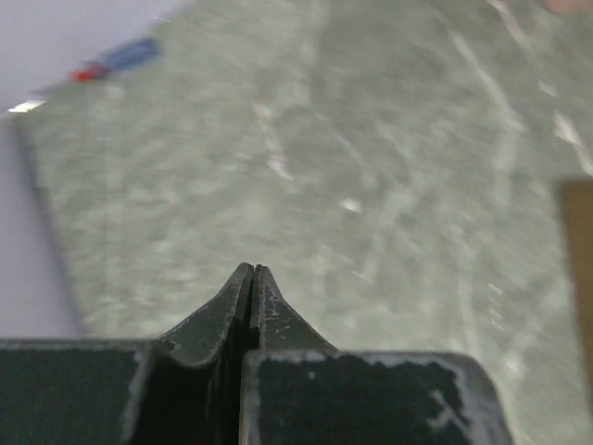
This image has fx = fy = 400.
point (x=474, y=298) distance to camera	34 centimetres.
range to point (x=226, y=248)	39 centimetres.
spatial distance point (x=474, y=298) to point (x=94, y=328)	39 centimetres.
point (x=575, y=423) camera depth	32 centimetres.
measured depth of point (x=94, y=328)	43 centimetres.
